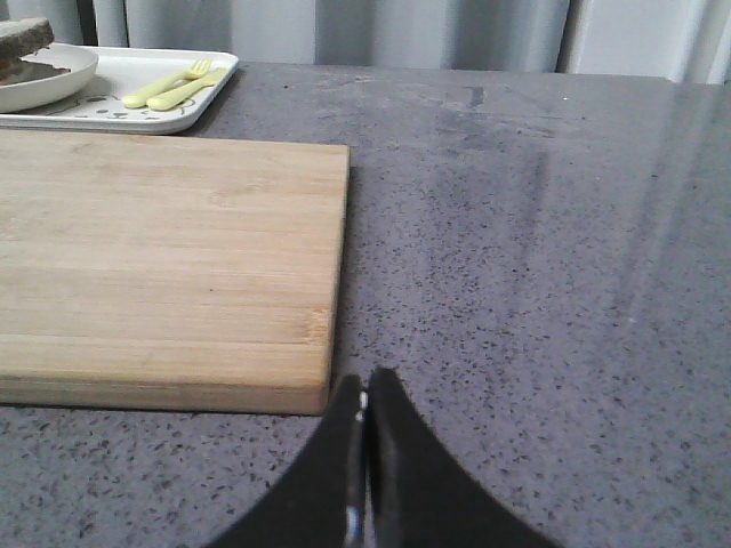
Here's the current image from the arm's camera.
### How much farther away does the spot at (642,33) sit than the spot at (144,248)? Round it. Use a full sentence.
With the spot at (144,248) set to zero depth, the spot at (642,33) sits at 16 inches.

### Check which of the wooden cutting board @ (161,252) and the spot at (213,155) is farther from the camera. Use a full sentence.
Of the wooden cutting board @ (161,252) and the spot at (213,155), the one with the larger depth is the spot at (213,155).

### Looking at this photo, what's the depth of the spot at (529,199)? Round it. Use a full sentence.
The spot at (529,199) lies at roughly 15 inches from the camera.

